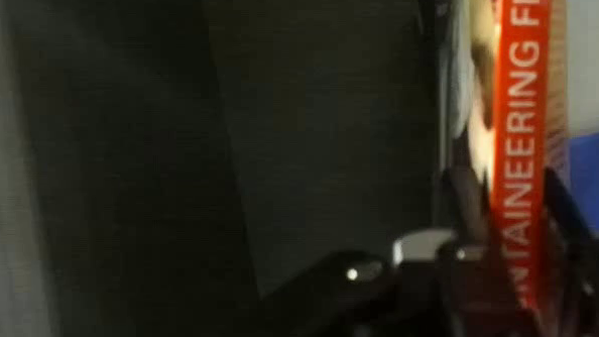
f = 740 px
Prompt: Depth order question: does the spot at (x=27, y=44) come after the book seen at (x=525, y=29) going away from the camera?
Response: yep

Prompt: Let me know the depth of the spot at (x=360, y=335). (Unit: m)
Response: around 0.112 m

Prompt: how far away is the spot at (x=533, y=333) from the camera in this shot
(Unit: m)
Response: around 0.096 m

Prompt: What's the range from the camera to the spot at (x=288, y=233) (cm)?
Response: around 51.9 cm

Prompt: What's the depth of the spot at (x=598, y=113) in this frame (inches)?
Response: around 11.1 in

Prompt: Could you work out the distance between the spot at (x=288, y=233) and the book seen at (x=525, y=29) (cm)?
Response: around 39.9 cm

